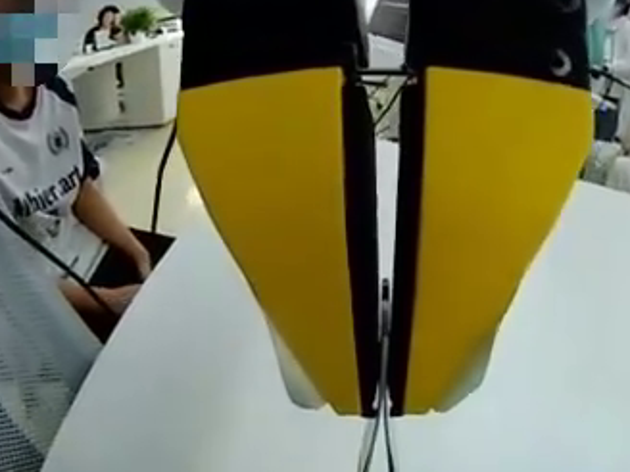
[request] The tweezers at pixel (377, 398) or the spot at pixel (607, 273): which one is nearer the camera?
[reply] tweezers at pixel (377, 398)
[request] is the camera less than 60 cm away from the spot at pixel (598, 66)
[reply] No.
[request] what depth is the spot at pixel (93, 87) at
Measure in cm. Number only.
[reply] 312
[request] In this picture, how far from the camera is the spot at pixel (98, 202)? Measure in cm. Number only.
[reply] 77
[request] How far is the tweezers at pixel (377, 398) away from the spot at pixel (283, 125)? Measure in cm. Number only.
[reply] 4
